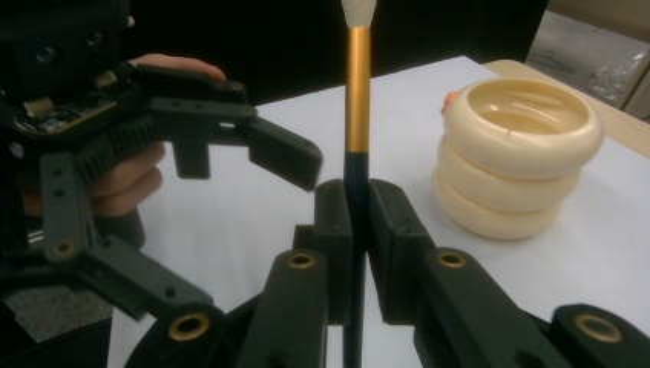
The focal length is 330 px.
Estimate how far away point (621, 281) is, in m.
0.235
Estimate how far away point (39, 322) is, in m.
0.901
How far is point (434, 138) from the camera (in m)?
0.371
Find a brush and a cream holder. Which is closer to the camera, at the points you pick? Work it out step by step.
Brush: at (354, 117), depth ≈ 8.4 cm
Cream holder: at (520, 141), depth ≈ 20.4 cm
Depths: 8.4 < 20.4
Closer: brush
